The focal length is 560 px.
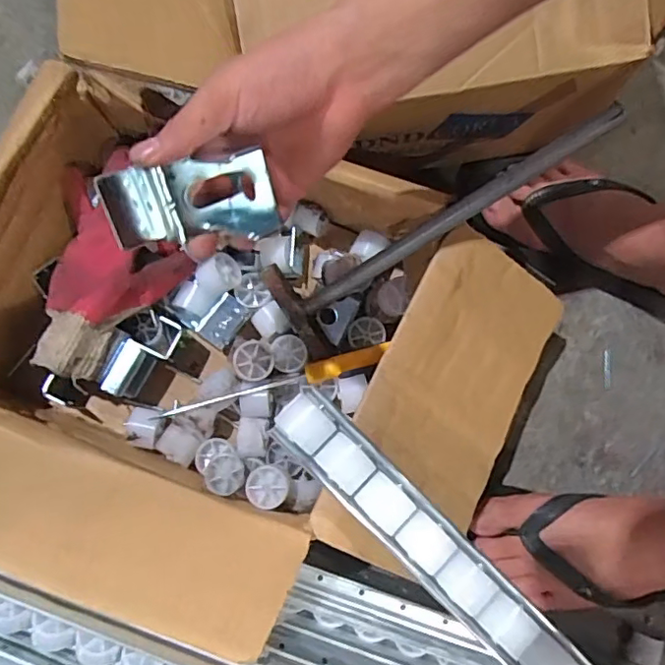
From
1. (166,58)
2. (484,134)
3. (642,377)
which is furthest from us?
(642,377)

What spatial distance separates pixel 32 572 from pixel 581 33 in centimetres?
59.3

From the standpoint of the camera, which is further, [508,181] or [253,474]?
[253,474]

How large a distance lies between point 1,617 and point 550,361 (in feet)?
1.682

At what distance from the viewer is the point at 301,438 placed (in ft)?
1.161

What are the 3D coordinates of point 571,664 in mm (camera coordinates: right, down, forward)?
(148, 206, 345)

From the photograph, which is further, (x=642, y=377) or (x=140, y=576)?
(x=642, y=377)

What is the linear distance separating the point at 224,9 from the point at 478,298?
1.010ft

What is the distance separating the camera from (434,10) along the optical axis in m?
0.281

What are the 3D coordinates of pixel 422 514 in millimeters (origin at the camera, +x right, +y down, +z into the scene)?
(58, 117, 358)

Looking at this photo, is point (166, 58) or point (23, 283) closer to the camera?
point (166, 58)

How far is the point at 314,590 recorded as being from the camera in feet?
1.508

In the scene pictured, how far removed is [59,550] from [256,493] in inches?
5.89

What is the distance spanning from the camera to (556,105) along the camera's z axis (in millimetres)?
460

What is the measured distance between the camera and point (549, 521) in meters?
0.469

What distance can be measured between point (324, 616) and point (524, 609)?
181 mm

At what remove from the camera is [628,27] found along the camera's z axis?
0.415 metres

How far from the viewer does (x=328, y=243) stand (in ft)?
1.793

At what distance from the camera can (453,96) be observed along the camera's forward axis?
0.435 meters

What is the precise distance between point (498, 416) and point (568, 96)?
0.876 feet

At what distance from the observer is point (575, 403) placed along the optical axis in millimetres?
533

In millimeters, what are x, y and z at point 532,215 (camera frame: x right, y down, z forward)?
(191, -111, 530)

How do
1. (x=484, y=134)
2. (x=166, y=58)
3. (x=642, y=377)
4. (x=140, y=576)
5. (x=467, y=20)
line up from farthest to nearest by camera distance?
1. (x=642, y=377)
2. (x=484, y=134)
3. (x=166, y=58)
4. (x=140, y=576)
5. (x=467, y=20)
